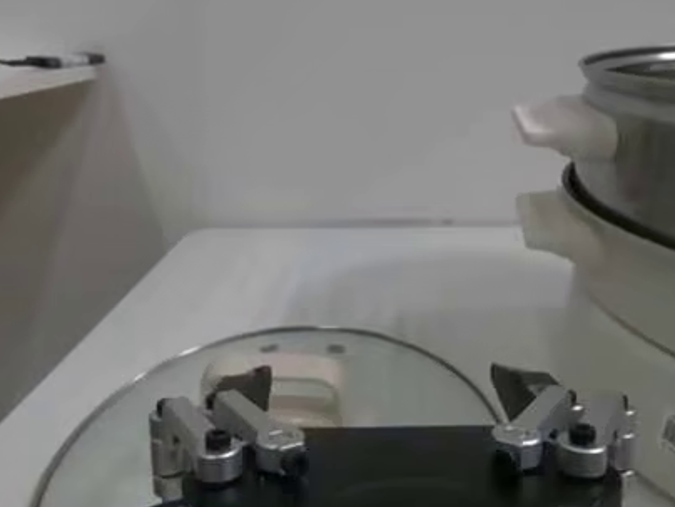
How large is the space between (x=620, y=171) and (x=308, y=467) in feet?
0.708

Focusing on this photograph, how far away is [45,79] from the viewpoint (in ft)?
1.902

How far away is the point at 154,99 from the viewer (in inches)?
26.36

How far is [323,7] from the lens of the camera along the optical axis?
1.978ft

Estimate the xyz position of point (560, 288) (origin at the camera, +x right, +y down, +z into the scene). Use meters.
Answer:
(0.213, 0.033, 0.517)

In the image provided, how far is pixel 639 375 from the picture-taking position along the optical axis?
28.8 centimetres

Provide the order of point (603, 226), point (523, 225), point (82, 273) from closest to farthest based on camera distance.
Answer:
1. point (603, 226)
2. point (523, 225)
3. point (82, 273)

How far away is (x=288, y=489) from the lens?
147 millimetres

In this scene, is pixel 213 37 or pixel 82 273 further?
pixel 82 273

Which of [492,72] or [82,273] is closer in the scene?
[492,72]

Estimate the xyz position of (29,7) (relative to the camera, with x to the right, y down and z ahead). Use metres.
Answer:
(-0.361, -0.288, 0.645)

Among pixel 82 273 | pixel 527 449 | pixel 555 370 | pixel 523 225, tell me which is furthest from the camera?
pixel 82 273

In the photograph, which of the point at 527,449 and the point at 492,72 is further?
the point at 492,72

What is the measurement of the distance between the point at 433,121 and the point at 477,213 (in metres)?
0.127

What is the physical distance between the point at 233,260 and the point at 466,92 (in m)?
0.326

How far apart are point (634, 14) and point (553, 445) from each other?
0.566 meters

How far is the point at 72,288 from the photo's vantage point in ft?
2.608

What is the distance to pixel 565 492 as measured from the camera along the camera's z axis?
142 mm

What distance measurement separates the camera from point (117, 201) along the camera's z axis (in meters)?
0.731

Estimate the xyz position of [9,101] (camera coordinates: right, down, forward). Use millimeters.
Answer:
(-409, -189, 688)

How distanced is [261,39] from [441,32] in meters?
0.204

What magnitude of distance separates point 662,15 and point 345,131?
1.187 feet

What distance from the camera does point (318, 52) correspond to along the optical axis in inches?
24.51
